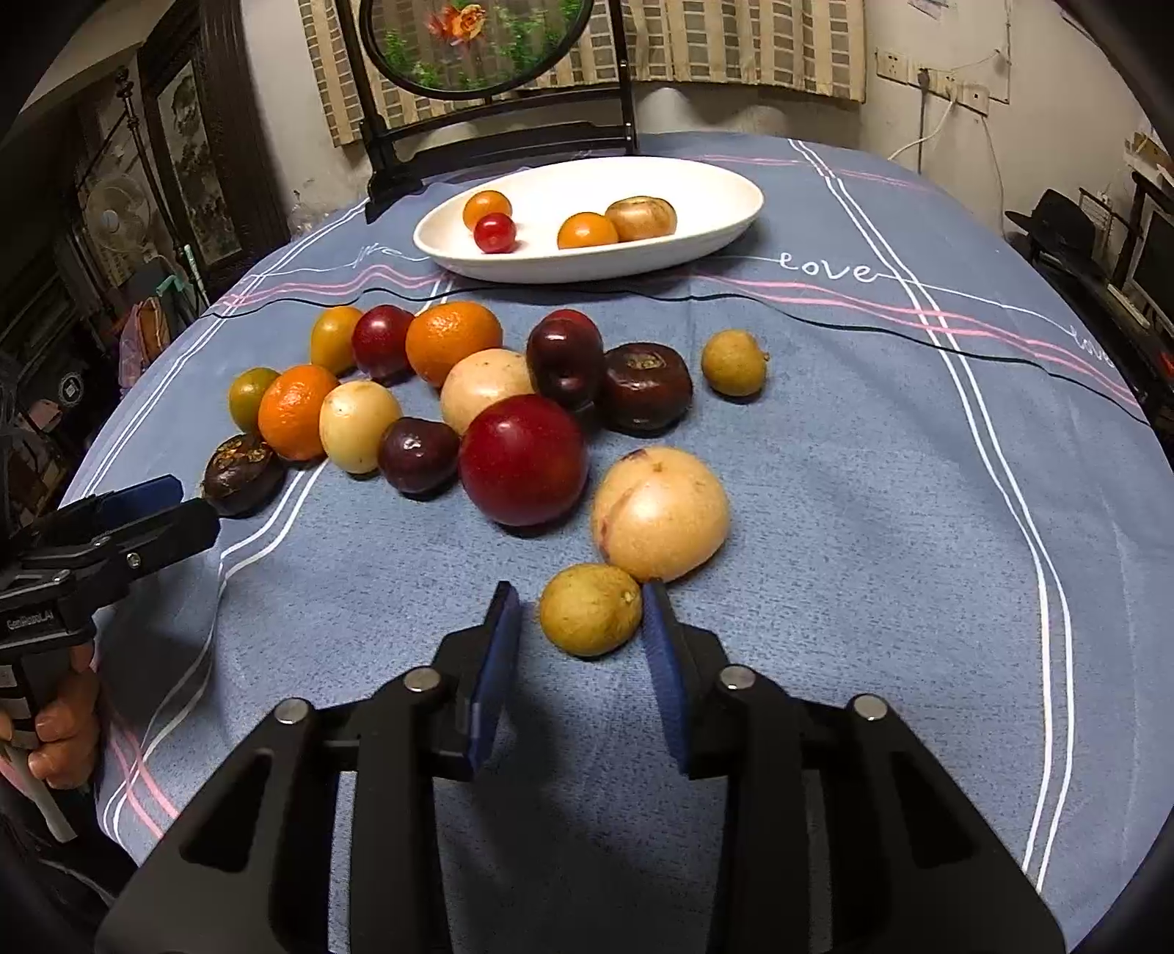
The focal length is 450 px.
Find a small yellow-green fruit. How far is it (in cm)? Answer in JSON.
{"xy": [591, 610], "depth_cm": 10.7}
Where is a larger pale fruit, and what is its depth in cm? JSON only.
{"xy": [661, 514], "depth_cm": 11.6}
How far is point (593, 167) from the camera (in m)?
0.355
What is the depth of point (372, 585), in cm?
14.1
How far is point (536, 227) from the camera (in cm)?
31.3
